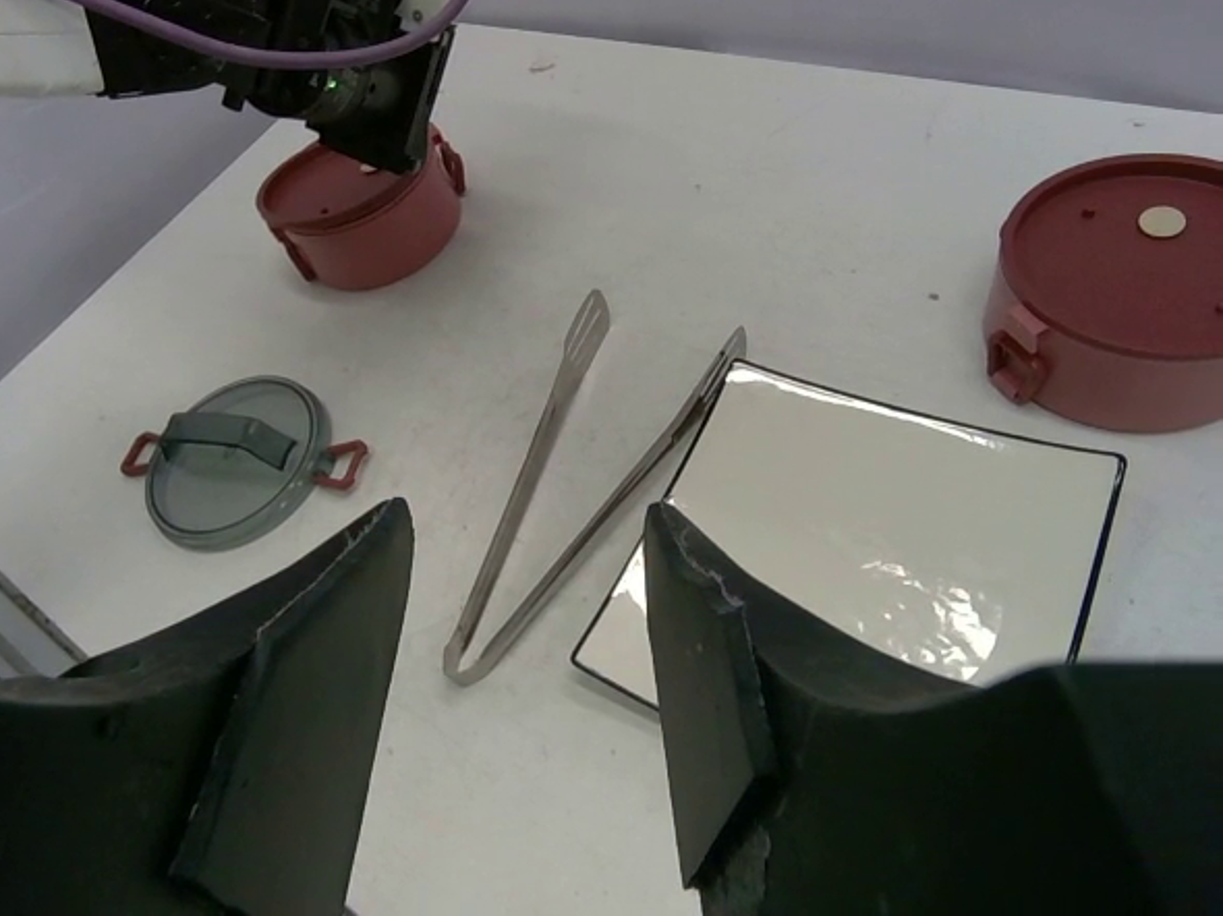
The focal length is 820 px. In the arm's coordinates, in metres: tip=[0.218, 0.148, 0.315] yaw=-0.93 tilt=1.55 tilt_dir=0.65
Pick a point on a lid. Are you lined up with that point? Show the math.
Lid: pixel (1114, 243)
Going straight down, the gripper lands at: (718, 845)
Gap right in the image: about 0.250 m
Gap up in the image: about 0.270 m
Image right, in the arm's axes = (cos(yaw), sin(yaw)) = (cos(-0.93), sin(-0.93)) = (0.598, -0.802)
Image up, in the arm's axes = (-sin(yaw), cos(yaw)) = (0.802, 0.598)
Move = gap right * image right + gap up * image up = 0.250 * (0.598, -0.802) + 0.270 * (0.802, 0.598) = (0.366, -0.039) m
Goal = tip + move = (0.218, 0.148) + (0.366, -0.039) = (0.584, 0.109) m
Length of the move = sqrt(0.366^2 + (-0.039)^2) = 0.368 m
Lined up (within 0.02 m)? 0.368 >= 0.02, so no
